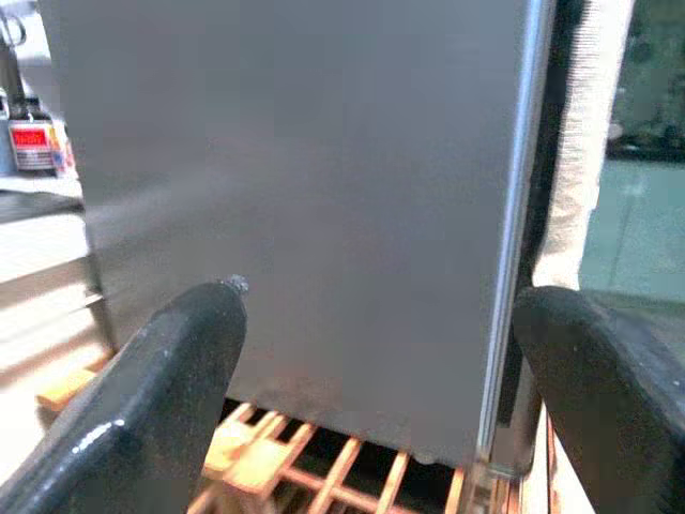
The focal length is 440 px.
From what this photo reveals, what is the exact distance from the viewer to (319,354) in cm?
36.5

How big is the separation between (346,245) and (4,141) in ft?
2.341

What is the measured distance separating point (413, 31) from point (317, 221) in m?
0.139

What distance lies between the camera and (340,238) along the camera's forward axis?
31.8 cm

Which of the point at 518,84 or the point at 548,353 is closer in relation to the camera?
the point at 548,353

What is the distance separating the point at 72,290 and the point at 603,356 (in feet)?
1.693

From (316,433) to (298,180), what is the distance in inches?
9.15

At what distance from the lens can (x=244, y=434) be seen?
37.2 centimetres

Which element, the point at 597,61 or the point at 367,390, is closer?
the point at 597,61

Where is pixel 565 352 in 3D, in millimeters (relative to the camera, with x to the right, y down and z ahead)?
(41, 17, 81)

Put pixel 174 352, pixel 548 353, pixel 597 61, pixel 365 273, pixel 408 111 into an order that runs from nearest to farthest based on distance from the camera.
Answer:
pixel 174 352 → pixel 548 353 → pixel 597 61 → pixel 408 111 → pixel 365 273

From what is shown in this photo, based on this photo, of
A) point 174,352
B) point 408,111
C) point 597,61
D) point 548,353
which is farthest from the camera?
point 408,111

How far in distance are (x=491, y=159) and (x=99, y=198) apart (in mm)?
349

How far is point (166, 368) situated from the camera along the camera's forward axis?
0.206 feet

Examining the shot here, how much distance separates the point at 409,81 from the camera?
262mm

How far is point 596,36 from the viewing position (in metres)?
0.226

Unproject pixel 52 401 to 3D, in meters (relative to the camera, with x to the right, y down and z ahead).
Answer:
(-0.289, 0.139, 0.427)

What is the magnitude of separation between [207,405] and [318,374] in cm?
30.5

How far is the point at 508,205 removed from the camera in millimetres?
265

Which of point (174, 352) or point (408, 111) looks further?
point (408, 111)

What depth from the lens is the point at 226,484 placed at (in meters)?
0.335

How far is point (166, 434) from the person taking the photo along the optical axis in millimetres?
62

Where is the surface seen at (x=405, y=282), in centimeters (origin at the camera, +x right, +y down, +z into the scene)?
(4.2, 1.6, 31.1)
